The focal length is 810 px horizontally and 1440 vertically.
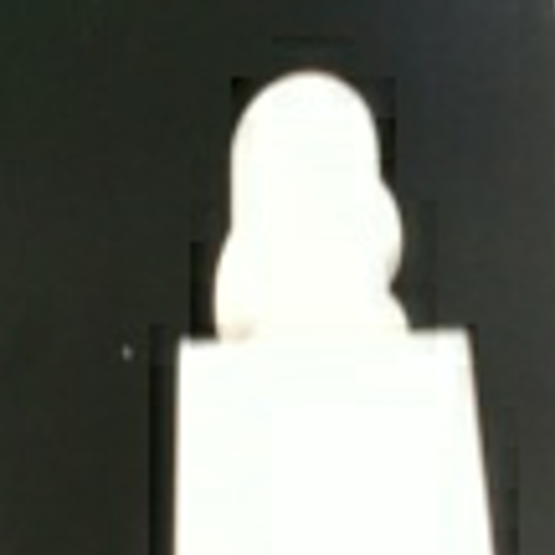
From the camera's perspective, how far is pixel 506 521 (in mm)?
156

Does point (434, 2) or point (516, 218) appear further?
point (434, 2)

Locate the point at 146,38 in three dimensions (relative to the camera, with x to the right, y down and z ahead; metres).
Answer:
(-0.031, -0.032, 0.194)

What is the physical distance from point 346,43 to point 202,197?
0.043 meters

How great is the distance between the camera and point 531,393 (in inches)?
6.55

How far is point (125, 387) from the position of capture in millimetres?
163

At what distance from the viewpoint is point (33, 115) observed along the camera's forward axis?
0.607ft

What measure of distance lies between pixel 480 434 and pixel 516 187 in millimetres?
38

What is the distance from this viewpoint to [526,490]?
0.159 metres

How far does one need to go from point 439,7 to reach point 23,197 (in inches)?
4.02

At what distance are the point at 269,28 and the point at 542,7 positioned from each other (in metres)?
0.068

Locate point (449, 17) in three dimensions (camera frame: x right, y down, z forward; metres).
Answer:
(0.042, -0.036, 0.200)

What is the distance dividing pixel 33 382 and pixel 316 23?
82 mm

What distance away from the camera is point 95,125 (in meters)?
0.185

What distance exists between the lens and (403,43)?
0.645 feet

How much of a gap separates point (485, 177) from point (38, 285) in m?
0.099

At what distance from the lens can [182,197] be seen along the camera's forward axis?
0.588ft

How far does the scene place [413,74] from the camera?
0.635 ft

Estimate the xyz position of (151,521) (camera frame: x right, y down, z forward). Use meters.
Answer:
(-0.024, 0.026, 0.154)
